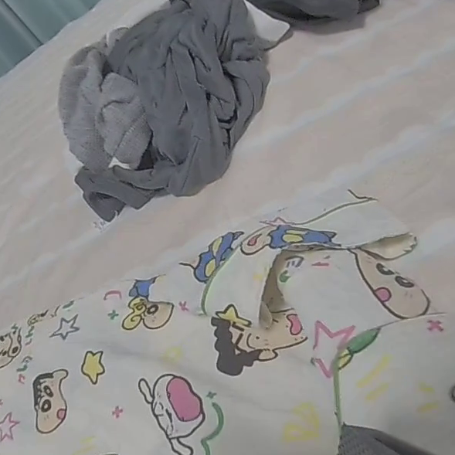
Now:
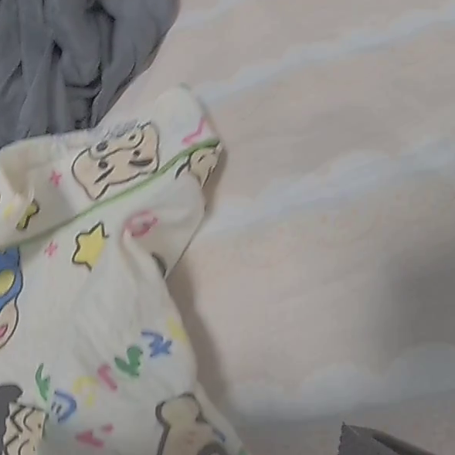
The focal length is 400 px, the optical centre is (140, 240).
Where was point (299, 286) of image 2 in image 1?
[402, 193]
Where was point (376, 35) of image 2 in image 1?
[405, 68]
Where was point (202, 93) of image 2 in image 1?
[307, 117]
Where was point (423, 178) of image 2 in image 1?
[451, 131]
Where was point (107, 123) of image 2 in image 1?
[244, 143]
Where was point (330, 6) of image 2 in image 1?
[372, 57]
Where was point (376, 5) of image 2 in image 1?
[401, 52]
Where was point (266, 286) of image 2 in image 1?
[384, 198]
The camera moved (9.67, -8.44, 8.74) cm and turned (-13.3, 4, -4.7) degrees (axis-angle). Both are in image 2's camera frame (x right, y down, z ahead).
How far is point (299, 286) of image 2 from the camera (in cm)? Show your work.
Same point in image 1: (402, 193)
Lens distortion: too large to triangulate
Depth by eye ≈ 13.6 cm
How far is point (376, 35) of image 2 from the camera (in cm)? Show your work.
Same point in image 1: (405, 68)
Lens distortion: too large to triangulate
Depth by eye ≈ 16.5 cm
